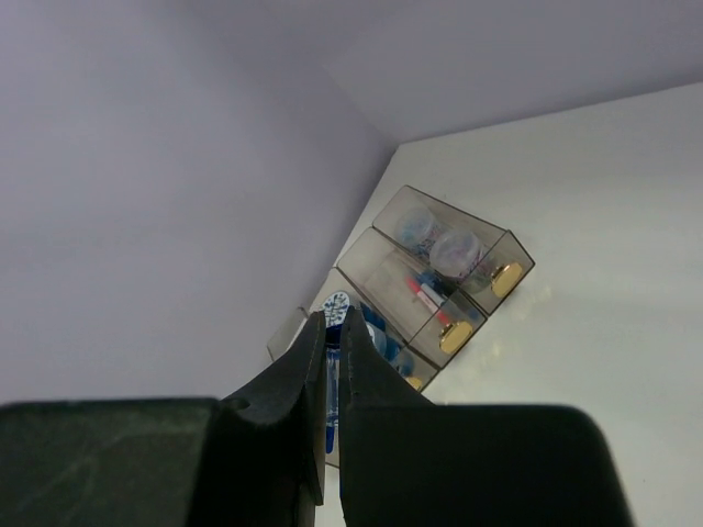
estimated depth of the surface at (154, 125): 59 cm
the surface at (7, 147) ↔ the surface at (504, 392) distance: 61 cm
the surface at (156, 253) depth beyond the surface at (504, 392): 18 cm
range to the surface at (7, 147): 49 cm
